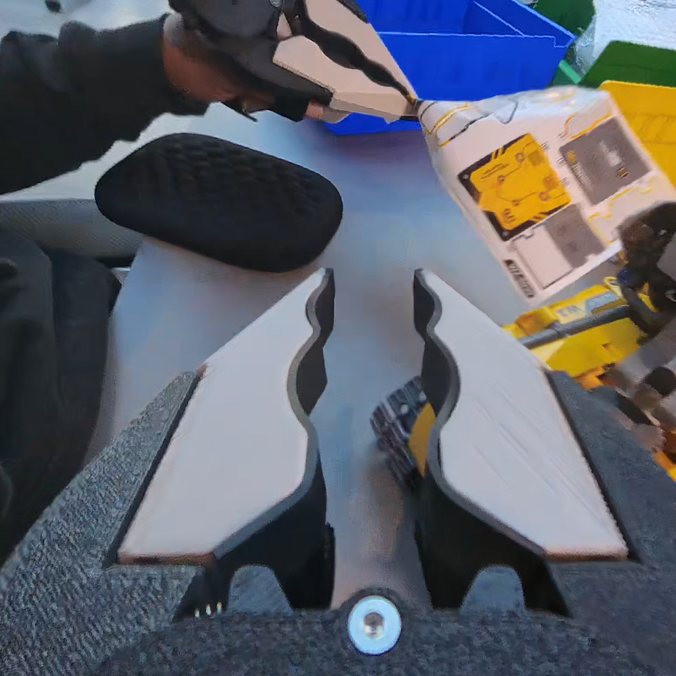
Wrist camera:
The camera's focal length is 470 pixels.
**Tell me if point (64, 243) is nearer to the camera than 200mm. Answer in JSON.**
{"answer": false}

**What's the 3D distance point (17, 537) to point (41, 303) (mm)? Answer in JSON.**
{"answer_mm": 111}

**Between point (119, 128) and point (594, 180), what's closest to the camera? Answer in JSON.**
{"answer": "point (594, 180)"}

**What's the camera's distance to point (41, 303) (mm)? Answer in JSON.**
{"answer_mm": 253}

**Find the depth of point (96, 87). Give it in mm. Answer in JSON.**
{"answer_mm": 346}

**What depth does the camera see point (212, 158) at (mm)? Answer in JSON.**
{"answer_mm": 400}

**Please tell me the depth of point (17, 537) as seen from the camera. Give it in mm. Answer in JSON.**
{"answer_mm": 204}

